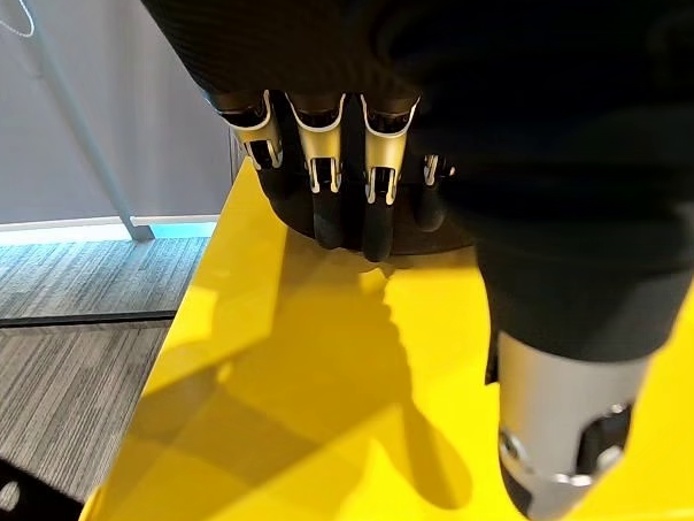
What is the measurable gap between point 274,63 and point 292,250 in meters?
0.123

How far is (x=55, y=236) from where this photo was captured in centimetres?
107.5

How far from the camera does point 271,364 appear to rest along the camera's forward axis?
145 mm

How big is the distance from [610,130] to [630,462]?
0.402ft

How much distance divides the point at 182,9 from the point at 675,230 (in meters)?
0.088

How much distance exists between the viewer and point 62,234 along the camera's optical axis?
107.2cm

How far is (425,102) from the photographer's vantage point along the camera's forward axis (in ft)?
0.210

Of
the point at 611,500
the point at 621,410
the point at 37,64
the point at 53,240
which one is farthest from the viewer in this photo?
the point at 53,240

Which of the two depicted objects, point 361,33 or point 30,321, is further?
point 30,321

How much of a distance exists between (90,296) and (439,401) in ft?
3.556

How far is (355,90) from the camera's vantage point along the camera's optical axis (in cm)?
8.3

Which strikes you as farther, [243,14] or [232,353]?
[232,353]

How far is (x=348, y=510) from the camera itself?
108 mm

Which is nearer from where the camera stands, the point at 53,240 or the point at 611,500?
the point at 611,500

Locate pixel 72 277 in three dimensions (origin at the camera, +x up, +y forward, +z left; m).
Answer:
(-0.048, 0.988, 0.751)

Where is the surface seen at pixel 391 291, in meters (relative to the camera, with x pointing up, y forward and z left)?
(-0.015, 0.171, -0.021)

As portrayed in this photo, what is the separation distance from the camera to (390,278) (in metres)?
0.177

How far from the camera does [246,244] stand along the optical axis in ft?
0.659

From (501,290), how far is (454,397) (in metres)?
0.084

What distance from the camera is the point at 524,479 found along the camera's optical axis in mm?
73

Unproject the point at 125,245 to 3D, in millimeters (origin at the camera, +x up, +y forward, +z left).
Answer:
(43, 1060, 648)

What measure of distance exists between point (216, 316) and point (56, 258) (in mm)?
1163

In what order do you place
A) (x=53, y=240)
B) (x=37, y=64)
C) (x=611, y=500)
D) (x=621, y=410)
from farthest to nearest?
(x=53, y=240) > (x=37, y=64) > (x=611, y=500) > (x=621, y=410)
